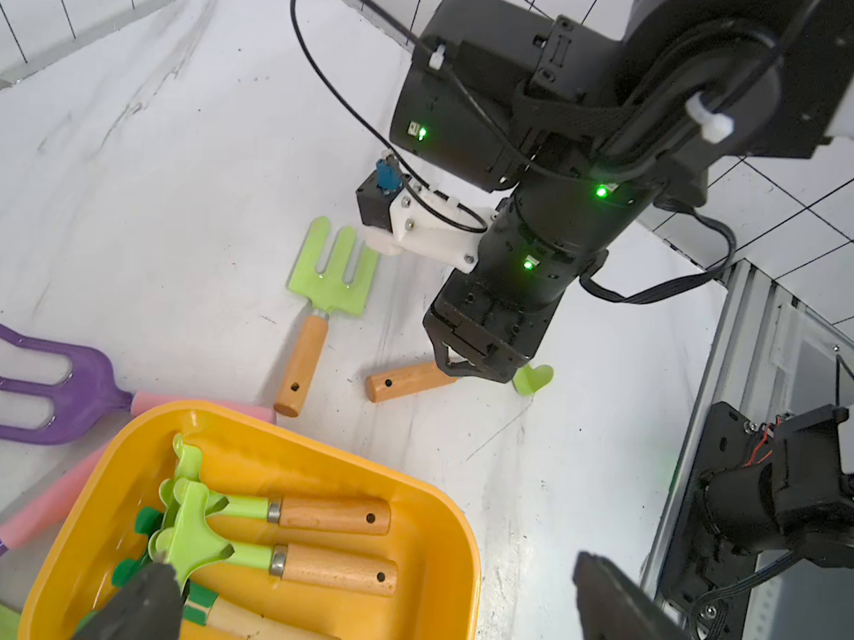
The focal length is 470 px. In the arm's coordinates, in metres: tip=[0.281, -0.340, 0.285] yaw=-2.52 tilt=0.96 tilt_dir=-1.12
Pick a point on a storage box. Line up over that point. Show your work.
Storage box: pixel (432, 624)
Going straight down, the gripper lands at: (276, 572)
Gap right in the picture ≈ 0.108 m
Gap up in the picture ≈ -0.029 m
Picture right, in the arm's axes = (cos(yaw), sin(yaw)) = (cos(-2.52), sin(-2.52)) = (-0.813, -0.582)
Picture up, in the arm's axes = (-sin(yaw), cos(yaw)) = (0.582, -0.813)
Move = gap right × picture right + gap up × picture up = 0.108 × (-0.813, -0.582) + (-0.029) × (0.582, -0.813) = (-0.105, -0.039) m
Target = tip + move = (0.281, -0.340) + (-0.105, -0.039) = (0.176, -0.379) m
Distance to move = √((-0.105)² + (-0.039)²) = 0.112 m
Already lined up (within 0.02 m)? 0.112 ≥ 0.02, so no
